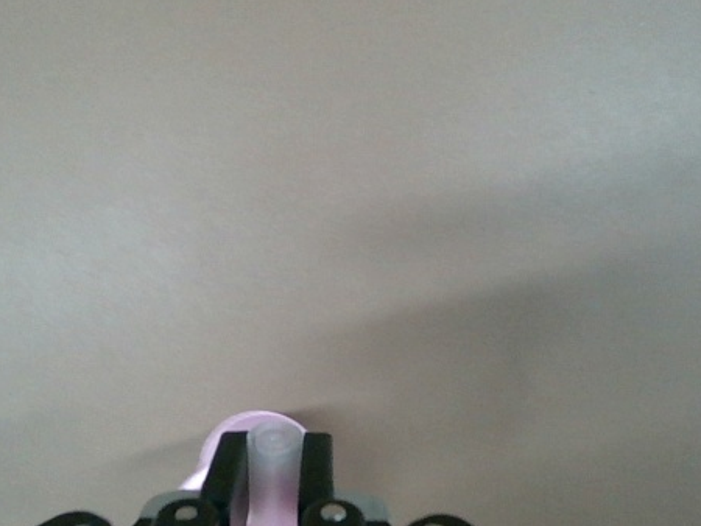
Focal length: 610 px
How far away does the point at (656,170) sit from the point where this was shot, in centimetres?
Approx. 43 centimetres.
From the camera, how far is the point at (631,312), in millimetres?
Approx. 434 millimetres.
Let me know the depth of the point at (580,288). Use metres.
Approx. 0.43 metres.
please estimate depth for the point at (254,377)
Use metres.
Approx. 0.41 metres.
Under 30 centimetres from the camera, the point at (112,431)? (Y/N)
N.
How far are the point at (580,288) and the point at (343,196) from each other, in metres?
Approx. 0.18 metres.
